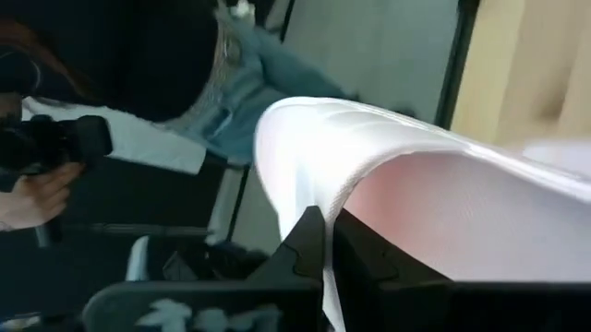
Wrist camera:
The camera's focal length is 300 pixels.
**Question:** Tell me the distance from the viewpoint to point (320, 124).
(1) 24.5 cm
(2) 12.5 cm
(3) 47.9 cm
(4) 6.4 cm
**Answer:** 2

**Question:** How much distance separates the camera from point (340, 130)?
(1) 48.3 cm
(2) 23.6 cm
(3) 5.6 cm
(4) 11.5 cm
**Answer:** 4

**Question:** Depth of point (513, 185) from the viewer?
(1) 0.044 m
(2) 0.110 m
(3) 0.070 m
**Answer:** 2

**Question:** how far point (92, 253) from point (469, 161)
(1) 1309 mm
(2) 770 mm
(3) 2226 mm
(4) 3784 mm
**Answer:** 3

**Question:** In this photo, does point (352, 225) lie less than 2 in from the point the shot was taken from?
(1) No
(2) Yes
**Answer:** 1

